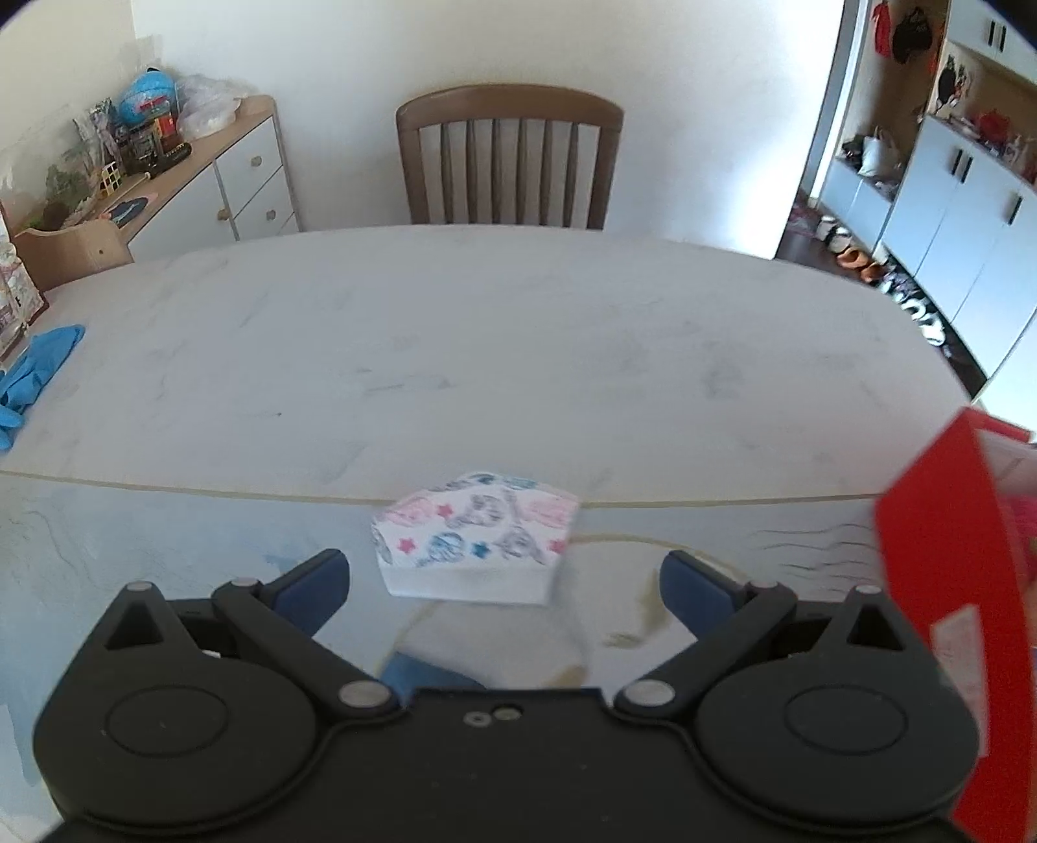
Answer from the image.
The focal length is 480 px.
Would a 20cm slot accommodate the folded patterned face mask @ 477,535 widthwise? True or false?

true

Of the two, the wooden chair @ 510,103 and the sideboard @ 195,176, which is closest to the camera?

the sideboard

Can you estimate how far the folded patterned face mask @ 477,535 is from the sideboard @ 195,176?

about 74.0cm

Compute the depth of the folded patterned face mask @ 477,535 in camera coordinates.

about 22.0cm

